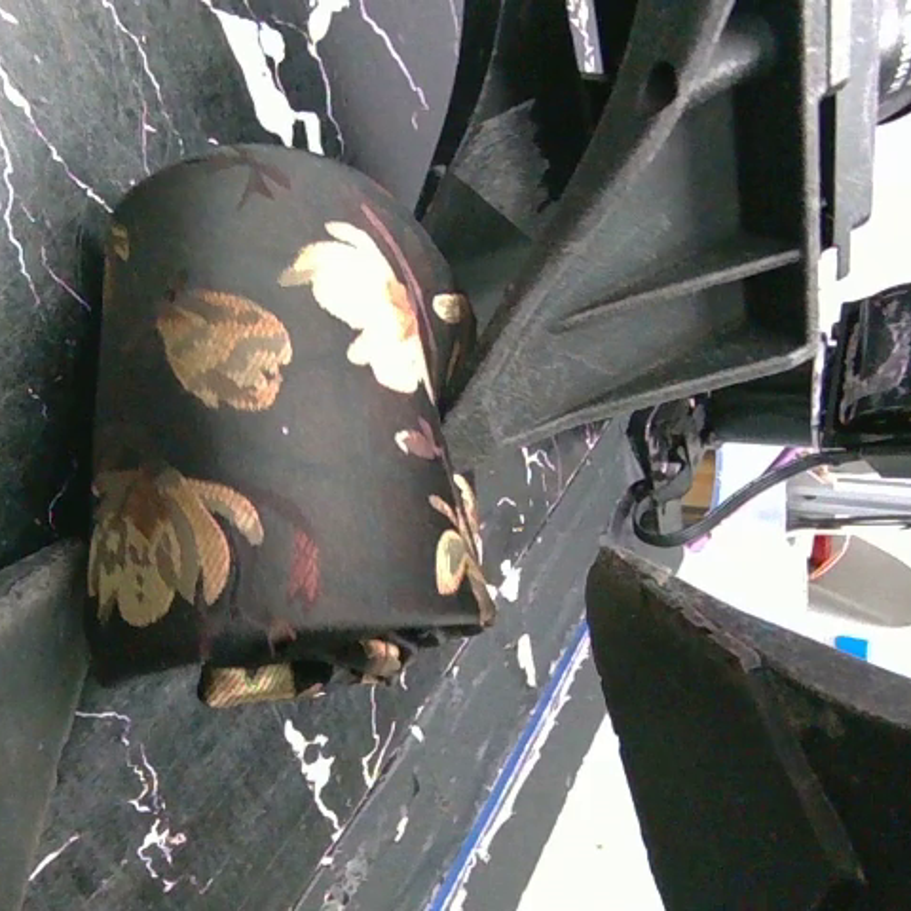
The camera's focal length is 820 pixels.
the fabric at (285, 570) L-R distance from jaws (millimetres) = 6 left
